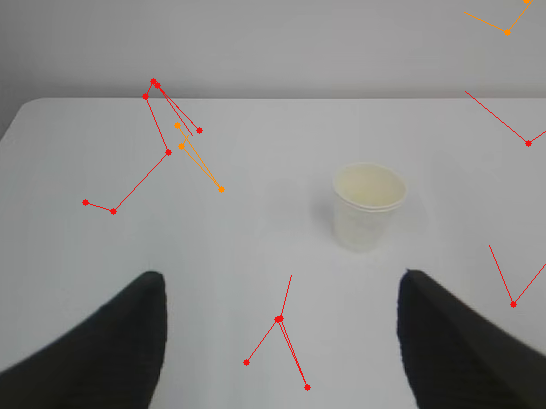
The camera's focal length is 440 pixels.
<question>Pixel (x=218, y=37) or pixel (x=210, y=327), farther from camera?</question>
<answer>pixel (x=218, y=37)</answer>
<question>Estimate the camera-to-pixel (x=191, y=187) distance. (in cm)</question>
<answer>56.4</answer>
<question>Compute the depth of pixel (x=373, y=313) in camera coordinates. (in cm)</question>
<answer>45.3</answer>
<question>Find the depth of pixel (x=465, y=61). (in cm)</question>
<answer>68.8</answer>
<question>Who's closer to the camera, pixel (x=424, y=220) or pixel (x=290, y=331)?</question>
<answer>pixel (x=290, y=331)</answer>
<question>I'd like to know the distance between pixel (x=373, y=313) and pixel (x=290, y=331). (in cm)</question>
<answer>8.7</answer>
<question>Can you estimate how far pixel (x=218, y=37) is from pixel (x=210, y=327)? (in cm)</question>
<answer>43.3</answer>
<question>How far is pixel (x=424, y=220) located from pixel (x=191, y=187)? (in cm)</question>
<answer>29.4</answer>
